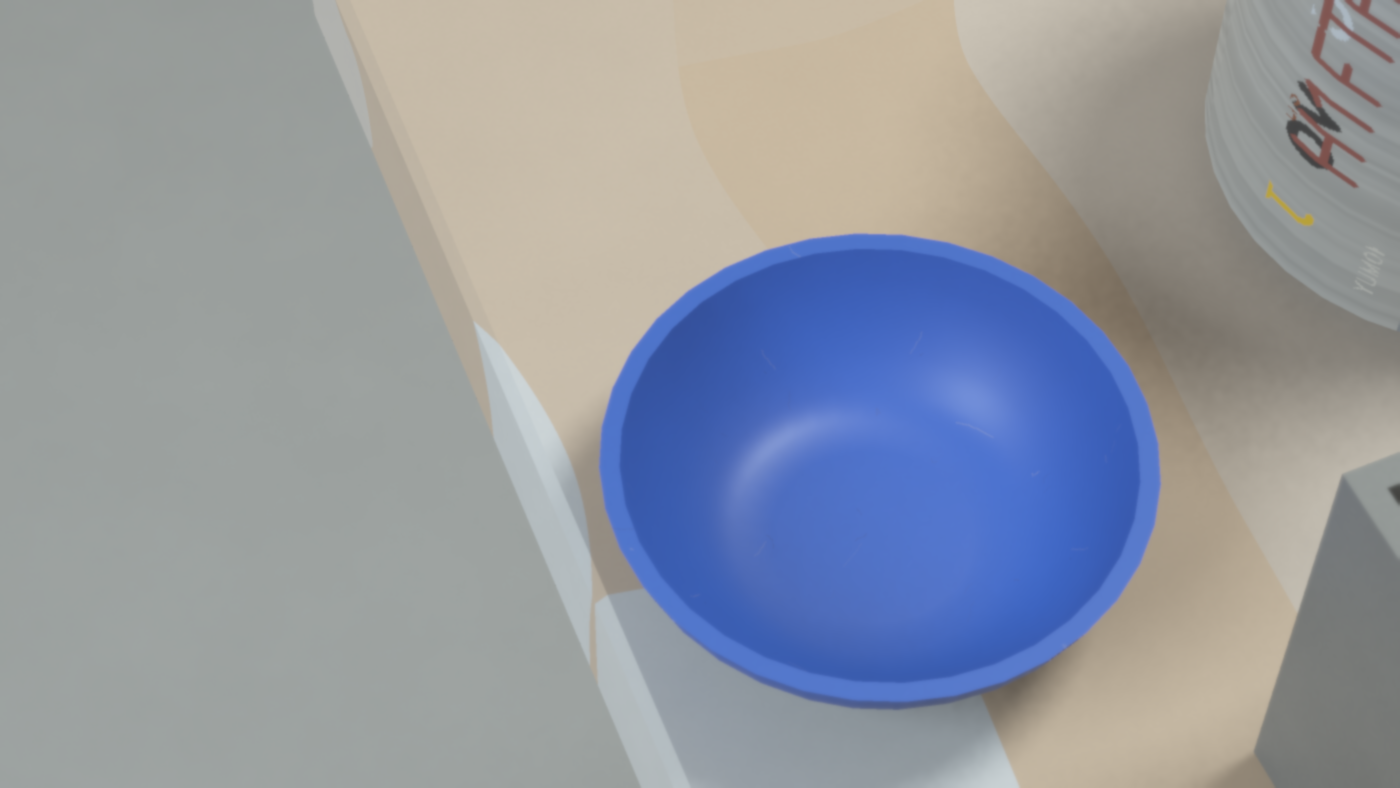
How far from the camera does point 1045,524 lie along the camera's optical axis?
0.473m

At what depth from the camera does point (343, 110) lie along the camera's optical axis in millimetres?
1486

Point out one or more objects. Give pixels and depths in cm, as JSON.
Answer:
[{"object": "bowl", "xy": [879, 470], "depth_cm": 48.2}]

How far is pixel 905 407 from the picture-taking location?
487 mm

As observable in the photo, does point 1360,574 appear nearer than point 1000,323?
Yes

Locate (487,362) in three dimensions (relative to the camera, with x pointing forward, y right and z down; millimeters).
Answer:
(504, -35, -5)

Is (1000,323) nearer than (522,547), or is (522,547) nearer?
(1000,323)

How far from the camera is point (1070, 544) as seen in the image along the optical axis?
466 mm

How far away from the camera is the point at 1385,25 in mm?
447

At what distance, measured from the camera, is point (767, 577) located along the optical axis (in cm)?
47.0

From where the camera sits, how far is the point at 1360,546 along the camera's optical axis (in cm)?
39.9

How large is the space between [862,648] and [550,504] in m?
0.057

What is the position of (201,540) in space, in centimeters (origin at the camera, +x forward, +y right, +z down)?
(134.8, -21.7, 6.4)

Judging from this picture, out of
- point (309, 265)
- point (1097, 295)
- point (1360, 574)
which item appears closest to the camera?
point (1360, 574)

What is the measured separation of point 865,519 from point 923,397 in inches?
0.92

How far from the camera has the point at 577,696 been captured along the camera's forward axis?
51.35 inches

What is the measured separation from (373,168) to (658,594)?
1.043 metres

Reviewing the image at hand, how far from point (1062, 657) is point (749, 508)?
0.053 m
